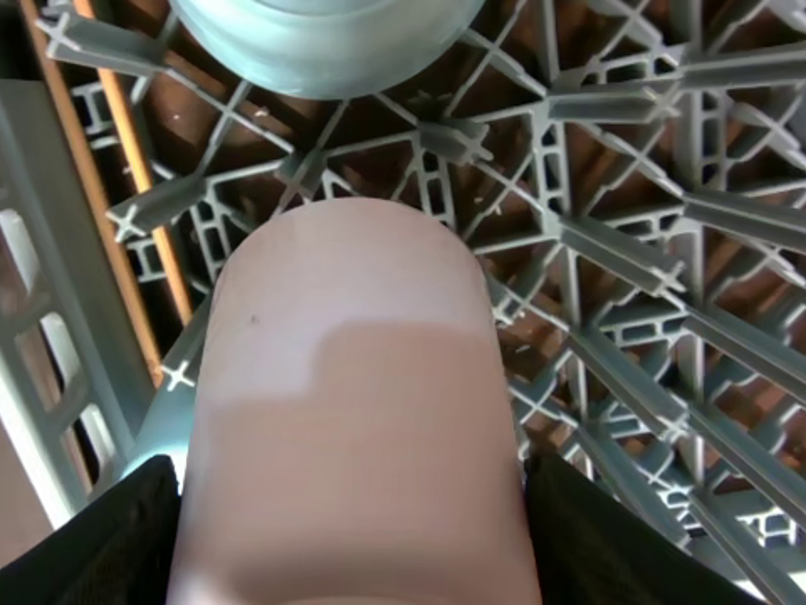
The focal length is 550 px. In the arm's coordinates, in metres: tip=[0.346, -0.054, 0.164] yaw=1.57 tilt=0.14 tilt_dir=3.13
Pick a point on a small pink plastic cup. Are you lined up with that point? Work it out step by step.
Small pink plastic cup: at (341, 355)
Spot straight below the gripper: (337, 274)
Offset right in the picture ≈ 0.001 m
Offset up in the picture ≈ 0.028 m (measured in the arm's xy plane; from this camera angle, the point appears below the landing spot)
Picture right, in the arm's axes = (cos(yaw), sin(yaw)) = (cos(1.57), sin(1.57)) = (0.001, 1.000)
Picture up, in the arm's axes = (-sin(yaw), cos(yaw)) = (-1.000, 0.001)
Move = offset right · picture right + offset up · picture up = 0.001 · (0.001, 1.000) + 0.028 · (-1.000, 0.001) = (-0.028, 0.001) m
New position = tip + move = (0.346, -0.054) + (-0.028, 0.001) = (0.318, -0.053) m
Distance to move = √((-0.028)² + 0.001²) = 0.028 m
Lined up (within 0.02 m)? 0.028 ≥ 0.02, so no
